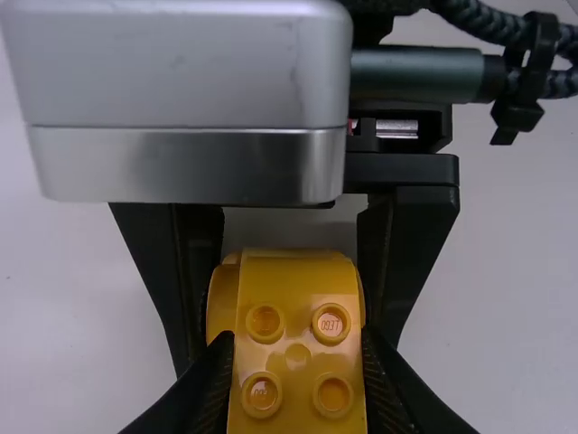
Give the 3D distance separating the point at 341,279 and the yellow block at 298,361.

0.9 inches

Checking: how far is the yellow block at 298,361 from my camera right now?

3.3 inches

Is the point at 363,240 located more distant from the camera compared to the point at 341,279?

yes

